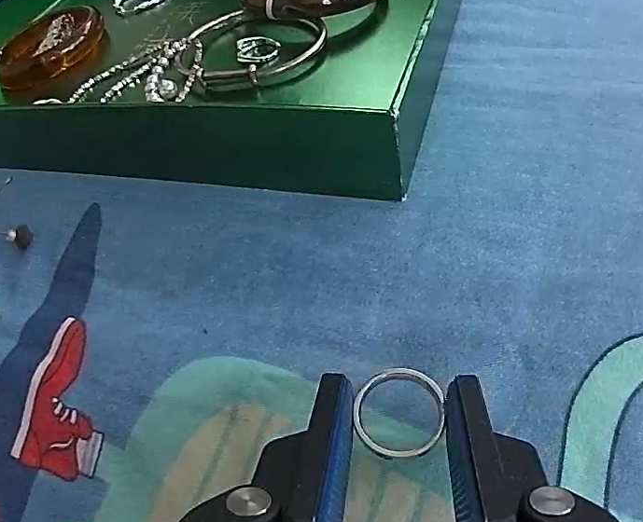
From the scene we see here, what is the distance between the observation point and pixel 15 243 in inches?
7.82

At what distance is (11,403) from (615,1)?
12.75 inches

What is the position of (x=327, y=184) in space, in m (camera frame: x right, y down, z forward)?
(0.002, -0.025, 0.183)

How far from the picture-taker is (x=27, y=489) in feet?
0.47

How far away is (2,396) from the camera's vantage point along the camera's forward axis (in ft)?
0.53

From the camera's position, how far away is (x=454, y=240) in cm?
16.6

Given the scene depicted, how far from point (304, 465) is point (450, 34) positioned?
0.666ft

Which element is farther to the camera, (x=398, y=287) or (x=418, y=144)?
(x=418, y=144)

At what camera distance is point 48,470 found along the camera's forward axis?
0.476 ft

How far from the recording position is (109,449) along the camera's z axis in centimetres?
14.6

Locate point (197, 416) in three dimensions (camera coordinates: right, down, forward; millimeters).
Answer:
(-33, 41, 146)

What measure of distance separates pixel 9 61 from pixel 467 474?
0.34 m

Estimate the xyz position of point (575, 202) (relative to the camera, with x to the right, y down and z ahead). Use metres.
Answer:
(0.079, -0.018, 0.166)

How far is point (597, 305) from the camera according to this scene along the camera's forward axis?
14.1 cm

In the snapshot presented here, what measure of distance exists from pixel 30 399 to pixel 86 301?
3.7cm

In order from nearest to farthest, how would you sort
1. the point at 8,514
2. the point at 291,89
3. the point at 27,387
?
the point at 8,514 < the point at 27,387 < the point at 291,89

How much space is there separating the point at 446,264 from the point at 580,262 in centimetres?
3.9

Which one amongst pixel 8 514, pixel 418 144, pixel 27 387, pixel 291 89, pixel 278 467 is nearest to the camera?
pixel 278 467

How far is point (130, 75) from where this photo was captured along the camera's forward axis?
26.4 centimetres

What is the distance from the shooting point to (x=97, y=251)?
18.9cm

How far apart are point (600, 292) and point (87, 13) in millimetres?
312

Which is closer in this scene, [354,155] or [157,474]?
[157,474]

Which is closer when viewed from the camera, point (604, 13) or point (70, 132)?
point (70, 132)
